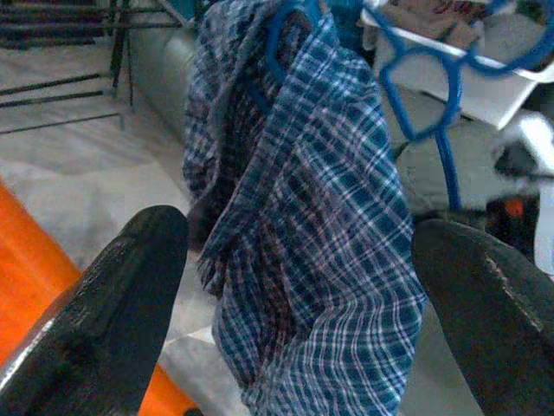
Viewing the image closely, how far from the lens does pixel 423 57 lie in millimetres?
744

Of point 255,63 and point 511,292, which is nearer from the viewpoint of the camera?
point 511,292

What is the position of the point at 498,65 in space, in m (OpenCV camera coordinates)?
(0.428, -0.279, 0.690)

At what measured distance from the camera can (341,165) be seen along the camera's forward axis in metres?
0.258

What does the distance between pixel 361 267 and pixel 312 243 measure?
2.11 inches

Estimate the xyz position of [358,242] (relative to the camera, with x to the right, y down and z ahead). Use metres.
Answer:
(0.056, 0.025, 0.253)

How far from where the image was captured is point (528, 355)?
61 mm

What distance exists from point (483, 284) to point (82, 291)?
0.077 meters

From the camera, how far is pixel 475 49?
0.706 meters

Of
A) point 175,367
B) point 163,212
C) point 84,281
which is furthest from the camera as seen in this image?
point 175,367

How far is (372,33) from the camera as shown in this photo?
781mm

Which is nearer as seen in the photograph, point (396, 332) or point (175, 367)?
point (396, 332)

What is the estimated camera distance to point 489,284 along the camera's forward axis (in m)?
0.070

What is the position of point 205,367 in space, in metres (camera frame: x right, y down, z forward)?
(-0.168, 0.358, 0.783)

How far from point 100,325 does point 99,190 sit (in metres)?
1.085

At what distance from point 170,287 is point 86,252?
36.47 inches

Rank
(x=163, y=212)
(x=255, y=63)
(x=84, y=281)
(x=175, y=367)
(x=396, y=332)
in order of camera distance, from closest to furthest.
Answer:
1. (x=84, y=281)
2. (x=163, y=212)
3. (x=396, y=332)
4. (x=255, y=63)
5. (x=175, y=367)

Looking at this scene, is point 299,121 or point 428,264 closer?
point 428,264

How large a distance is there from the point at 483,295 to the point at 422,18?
80.8cm

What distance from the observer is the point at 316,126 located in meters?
0.271

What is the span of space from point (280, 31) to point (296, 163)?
114mm

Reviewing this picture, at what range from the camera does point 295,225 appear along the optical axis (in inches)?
12.35

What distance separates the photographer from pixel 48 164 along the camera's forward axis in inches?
40.68
